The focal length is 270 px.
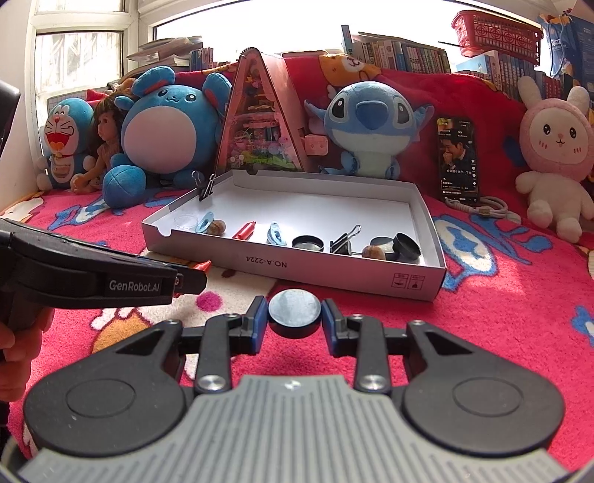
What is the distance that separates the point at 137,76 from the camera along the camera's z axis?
1.623 feet

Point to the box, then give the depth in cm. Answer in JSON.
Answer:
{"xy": [334, 273], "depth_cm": 22.3}

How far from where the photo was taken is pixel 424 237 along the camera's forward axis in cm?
28.2

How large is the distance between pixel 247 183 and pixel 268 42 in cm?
50.1

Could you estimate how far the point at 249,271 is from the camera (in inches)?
9.75

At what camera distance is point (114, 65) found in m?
0.690

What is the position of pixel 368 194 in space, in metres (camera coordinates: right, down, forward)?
(0.113, -0.063, 0.406)

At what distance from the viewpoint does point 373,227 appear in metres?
0.327

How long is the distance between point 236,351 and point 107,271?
56 mm

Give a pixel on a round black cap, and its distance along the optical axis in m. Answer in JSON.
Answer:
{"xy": [295, 310], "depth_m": 0.133}

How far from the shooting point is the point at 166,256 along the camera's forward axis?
0.272 m

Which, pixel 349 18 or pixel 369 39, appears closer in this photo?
pixel 369 39

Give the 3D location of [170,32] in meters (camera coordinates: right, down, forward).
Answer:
(-0.427, -0.707, 0.696)

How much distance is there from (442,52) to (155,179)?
64.1cm

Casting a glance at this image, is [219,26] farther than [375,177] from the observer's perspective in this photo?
Yes

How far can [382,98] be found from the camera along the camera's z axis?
0.351m

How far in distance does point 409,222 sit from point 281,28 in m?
0.659

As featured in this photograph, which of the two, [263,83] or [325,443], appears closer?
[325,443]

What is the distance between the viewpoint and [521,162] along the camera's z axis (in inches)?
15.04
